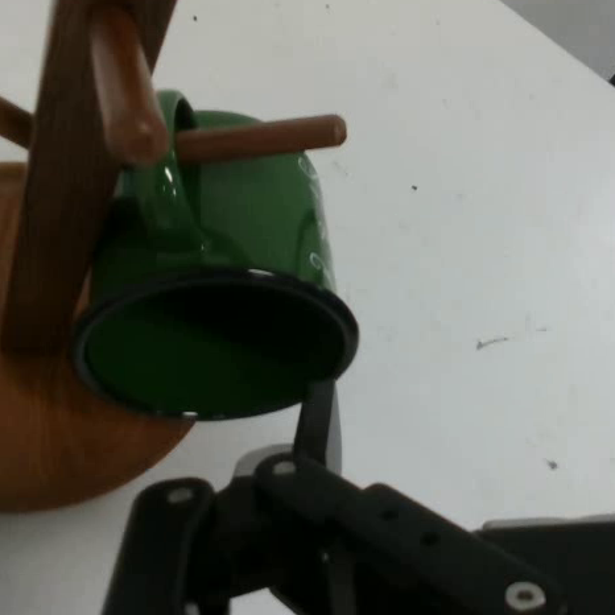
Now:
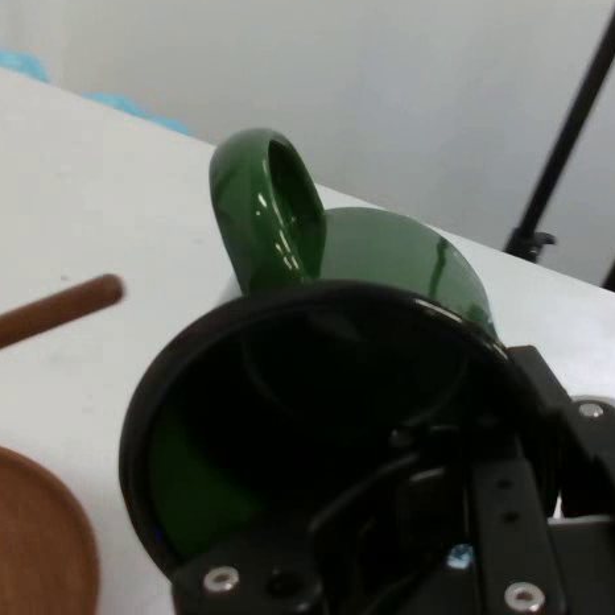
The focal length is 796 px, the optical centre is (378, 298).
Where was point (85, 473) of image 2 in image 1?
hidden
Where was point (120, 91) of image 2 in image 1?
out of view
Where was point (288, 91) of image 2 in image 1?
out of view
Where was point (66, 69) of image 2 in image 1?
out of view
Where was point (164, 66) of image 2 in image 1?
out of view
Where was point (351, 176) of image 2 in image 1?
out of view
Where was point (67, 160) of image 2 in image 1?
out of view
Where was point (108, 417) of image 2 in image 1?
hidden
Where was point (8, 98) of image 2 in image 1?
out of view
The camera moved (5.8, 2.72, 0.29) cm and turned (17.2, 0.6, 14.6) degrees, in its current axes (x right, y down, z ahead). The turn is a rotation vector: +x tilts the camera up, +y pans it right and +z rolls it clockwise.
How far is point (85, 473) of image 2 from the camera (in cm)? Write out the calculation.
Match in image 1: hidden, so can't triangulate
Estimated depth: about 37.2 cm
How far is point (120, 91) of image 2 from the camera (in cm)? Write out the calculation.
Match in image 1: out of view, so can't triangulate
Estimated depth: about 100.9 cm
